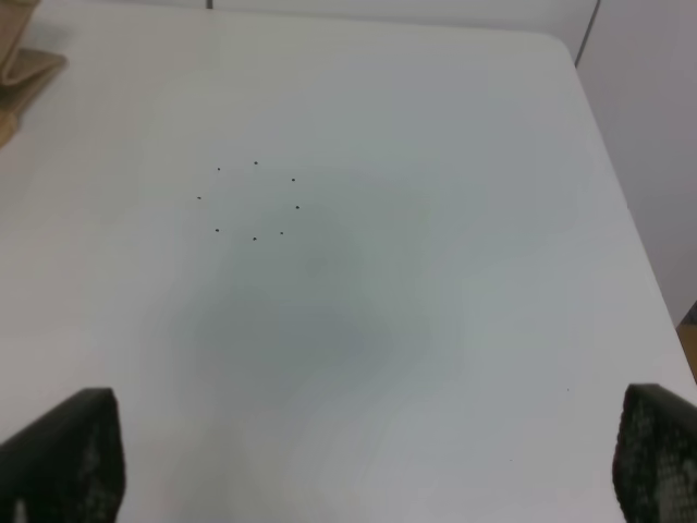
Would you say the spot at pixel [414, 507] is behind the spot at pixel [467, 320], depth-wise, from the camera's view? -> No
Give the depth of the spot at pixel [661, 371] relative to the camera. In centimeters, please. -> About 40.6 cm from the camera.
depth from camera for the spot at pixel [285, 482]
In centimeters, please. -> 34.5 cm.
Say how much deeper the spot at pixel [478, 150] sits than the spot at pixel [264, 317]. In centimeters, please. -> I'd say 12.1 cm.
Tell me the distance from the viewpoint to the spot at pixel [75, 186]. In centimeters, please. -> It's roughly 47.5 cm from the lens.
